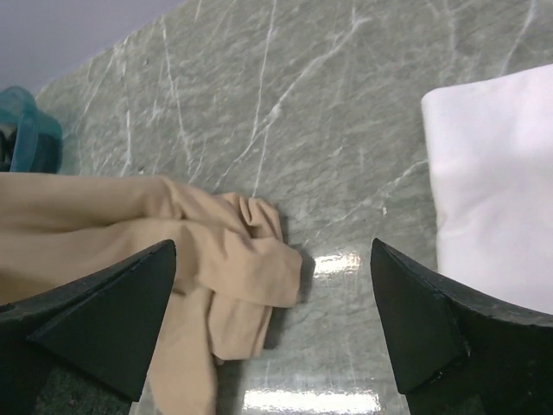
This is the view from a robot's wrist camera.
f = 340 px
Q: For the next grasp on the tan cloth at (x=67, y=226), shift left or shift right? Reply in plain English.
A: For alignment with the tan cloth, the direction of travel is left.
Q: what depth is the tan cloth at
(in cm) Reply in plain English.
A: The tan cloth sits 35.7 cm from the camera.
